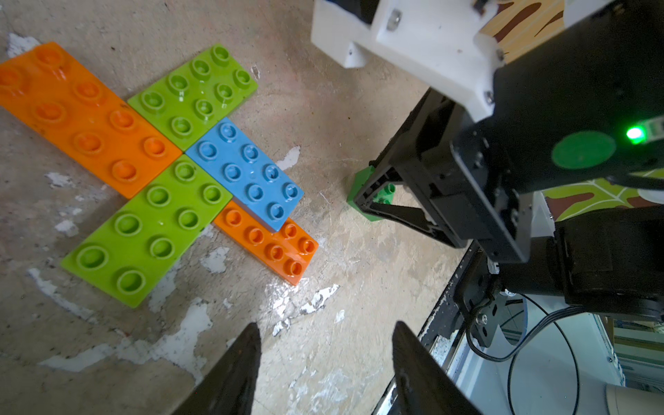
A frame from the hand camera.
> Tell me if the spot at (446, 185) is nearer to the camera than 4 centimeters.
no
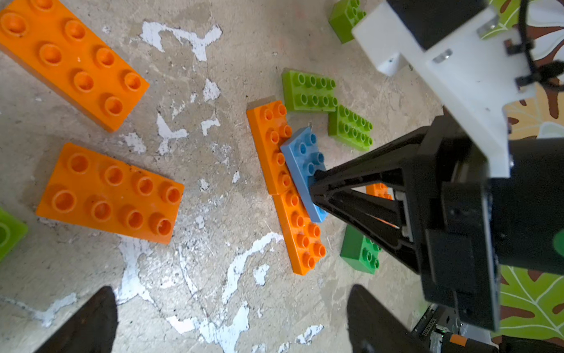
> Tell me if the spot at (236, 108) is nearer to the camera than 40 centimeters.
yes
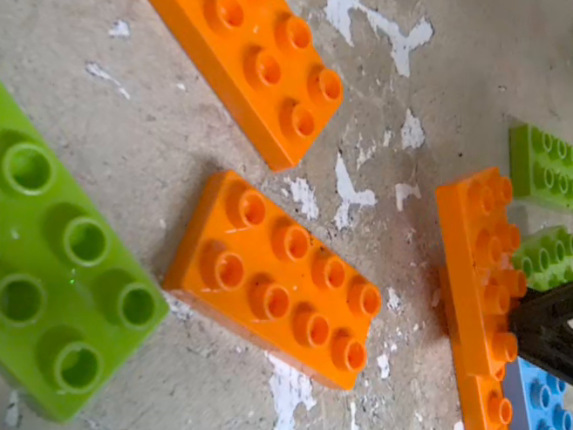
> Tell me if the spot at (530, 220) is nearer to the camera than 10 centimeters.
no
